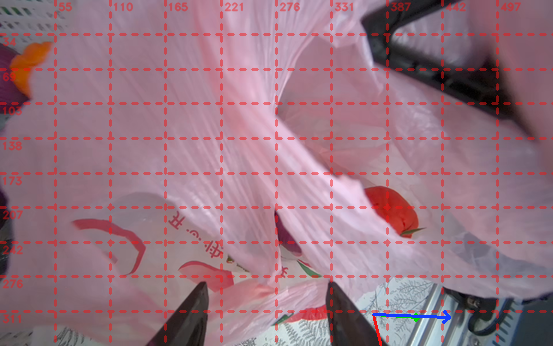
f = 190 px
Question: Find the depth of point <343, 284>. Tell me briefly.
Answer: Approximately 12.0 cm.

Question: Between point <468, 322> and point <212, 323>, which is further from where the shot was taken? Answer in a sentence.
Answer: Point <468, 322> is further.

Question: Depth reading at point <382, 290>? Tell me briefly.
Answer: Maybe 27.7 cm.

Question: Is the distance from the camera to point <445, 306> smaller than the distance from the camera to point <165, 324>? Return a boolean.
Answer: false

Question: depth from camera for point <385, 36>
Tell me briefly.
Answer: Maybe 7.9 cm.

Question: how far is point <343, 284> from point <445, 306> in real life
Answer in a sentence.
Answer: It's about 28.7 cm.

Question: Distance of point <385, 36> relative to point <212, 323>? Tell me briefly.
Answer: About 19.5 cm, straight-line.

